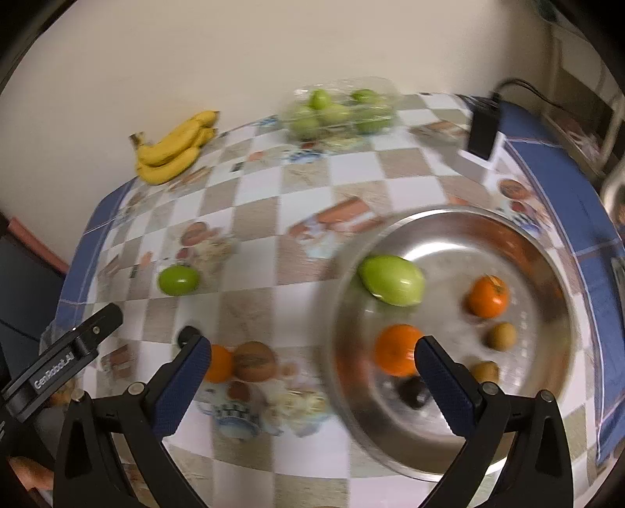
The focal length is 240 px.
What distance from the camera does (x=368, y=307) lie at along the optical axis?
0.20 m

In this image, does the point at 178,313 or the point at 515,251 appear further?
the point at 178,313

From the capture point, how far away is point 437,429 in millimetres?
143

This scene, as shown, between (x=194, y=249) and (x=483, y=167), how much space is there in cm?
38.4

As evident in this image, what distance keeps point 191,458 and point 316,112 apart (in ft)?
1.51

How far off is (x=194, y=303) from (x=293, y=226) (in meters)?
0.15

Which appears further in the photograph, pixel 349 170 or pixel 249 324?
pixel 349 170

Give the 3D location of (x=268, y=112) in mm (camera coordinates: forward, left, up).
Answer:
(420, 91, 327)

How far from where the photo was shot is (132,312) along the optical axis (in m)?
0.28

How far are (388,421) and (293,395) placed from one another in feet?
0.28

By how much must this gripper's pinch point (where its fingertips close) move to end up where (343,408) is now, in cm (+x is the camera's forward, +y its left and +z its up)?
(1.7, -2.2, -6.1)

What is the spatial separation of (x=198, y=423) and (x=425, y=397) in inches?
8.50

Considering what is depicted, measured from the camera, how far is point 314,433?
168 mm

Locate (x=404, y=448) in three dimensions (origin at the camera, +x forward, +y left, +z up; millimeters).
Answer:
(132, -69, -134)

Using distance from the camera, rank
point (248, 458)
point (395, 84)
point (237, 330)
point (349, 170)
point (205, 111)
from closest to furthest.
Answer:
1. point (248, 458)
2. point (237, 330)
3. point (349, 170)
4. point (395, 84)
5. point (205, 111)

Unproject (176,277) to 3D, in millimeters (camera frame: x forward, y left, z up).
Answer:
(246, 156, -10)

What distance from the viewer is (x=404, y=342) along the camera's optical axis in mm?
156

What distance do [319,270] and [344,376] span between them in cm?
10.8

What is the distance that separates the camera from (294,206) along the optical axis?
0.28 meters

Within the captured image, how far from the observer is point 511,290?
17.2cm

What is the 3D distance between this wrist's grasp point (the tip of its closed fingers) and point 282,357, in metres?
0.09

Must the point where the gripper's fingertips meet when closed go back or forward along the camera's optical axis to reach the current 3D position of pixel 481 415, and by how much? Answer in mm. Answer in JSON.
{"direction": "back", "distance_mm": 79}

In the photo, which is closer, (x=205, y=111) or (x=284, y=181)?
(x=284, y=181)

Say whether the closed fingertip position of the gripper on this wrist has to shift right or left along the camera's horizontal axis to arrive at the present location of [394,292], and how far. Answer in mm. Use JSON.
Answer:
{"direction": "right", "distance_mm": 64}

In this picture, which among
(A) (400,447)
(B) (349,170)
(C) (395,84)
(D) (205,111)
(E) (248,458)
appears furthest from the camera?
(D) (205,111)

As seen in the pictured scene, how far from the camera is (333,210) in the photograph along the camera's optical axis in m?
0.27

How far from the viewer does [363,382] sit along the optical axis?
173 millimetres
